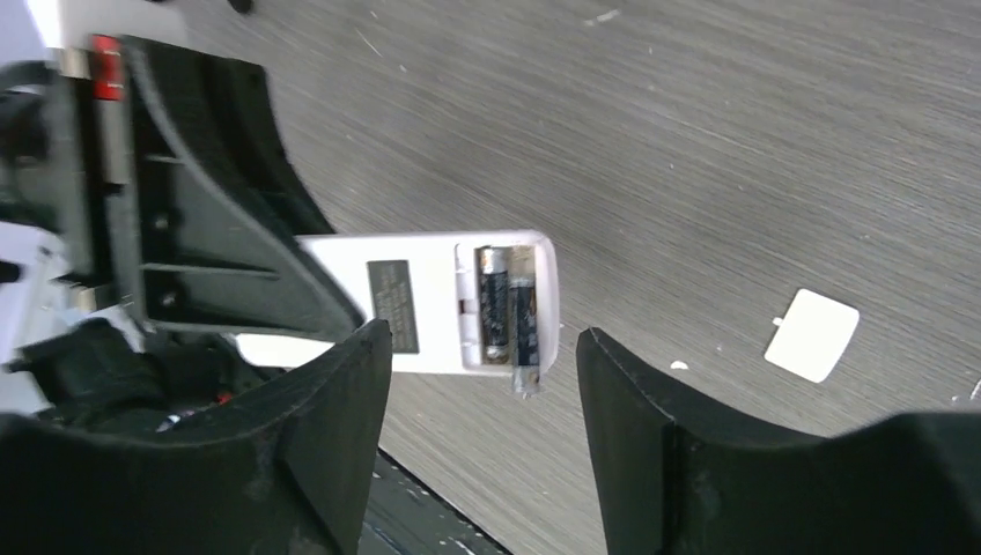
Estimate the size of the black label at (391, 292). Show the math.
True size ≈ 3.6 cm
Edges: (387, 260), (399, 353)
Size in pixels = √((399 − 387)² + (353 − 260)²) = 94 px
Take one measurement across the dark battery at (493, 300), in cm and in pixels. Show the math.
True size ≈ 4.2 cm
Edges: (492, 247), (496, 362)
Size in pixels = √((496 − 492)² + (362 − 247)²) = 115 px
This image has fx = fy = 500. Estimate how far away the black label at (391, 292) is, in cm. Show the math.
Distance = focal length × true size / size in pixels = 500 × 3.6 / 94 = 19.1 cm
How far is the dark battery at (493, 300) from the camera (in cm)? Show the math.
Distance = focal length × true size / size in pixels = 500 × 4.2 / 115 = 18.3 cm
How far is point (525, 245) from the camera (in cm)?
17.3
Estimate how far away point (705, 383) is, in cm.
32.4
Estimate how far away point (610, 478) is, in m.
0.109
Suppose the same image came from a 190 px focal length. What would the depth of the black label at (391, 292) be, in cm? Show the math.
Distance = focal length × true size / size in pixels = 190 × 3.6 / 94 = 7.3 cm
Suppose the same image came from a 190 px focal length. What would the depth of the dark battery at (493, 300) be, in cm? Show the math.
Distance = focal length × true size / size in pixels = 190 × 4.2 / 115 = 6.9 cm
